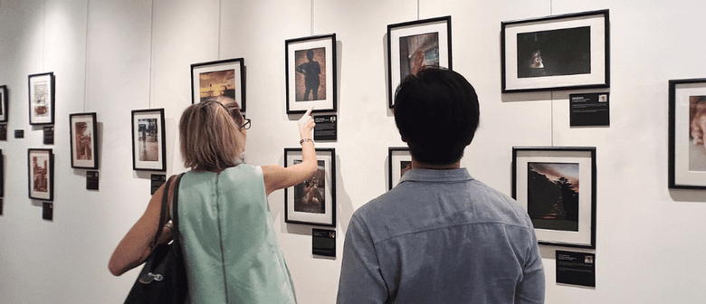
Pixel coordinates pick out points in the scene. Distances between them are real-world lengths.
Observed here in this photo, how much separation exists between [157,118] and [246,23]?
0.98 m

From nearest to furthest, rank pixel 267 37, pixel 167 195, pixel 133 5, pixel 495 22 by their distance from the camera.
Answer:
pixel 167 195 → pixel 495 22 → pixel 267 37 → pixel 133 5

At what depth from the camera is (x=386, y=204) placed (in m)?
0.94

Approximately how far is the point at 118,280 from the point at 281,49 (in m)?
2.27

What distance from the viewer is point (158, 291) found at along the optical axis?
1476 millimetres

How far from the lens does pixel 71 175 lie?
3.34 m

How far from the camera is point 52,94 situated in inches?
135

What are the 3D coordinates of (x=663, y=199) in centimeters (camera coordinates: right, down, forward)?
(131, 20, 165)

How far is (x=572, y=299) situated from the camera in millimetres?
1789

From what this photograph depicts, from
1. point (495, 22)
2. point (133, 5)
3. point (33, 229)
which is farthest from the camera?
point (33, 229)

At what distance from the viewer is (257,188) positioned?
62.1 inches

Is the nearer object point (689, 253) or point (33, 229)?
point (689, 253)

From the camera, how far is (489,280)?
3.05ft

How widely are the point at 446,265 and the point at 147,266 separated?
115 centimetres

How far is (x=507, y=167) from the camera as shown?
1.88 meters

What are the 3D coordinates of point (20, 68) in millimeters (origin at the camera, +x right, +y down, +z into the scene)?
(-3118, -785, 3676)

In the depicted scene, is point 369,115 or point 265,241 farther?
point 369,115

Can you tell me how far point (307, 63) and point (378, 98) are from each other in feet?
1.63

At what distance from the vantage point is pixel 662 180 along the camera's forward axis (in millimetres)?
1653

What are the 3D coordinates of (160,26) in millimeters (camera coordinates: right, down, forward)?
(-1409, -918, 2873)

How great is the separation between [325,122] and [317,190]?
0.40 meters

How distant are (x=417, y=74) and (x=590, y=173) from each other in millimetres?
1229

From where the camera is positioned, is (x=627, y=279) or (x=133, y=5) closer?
(x=627, y=279)
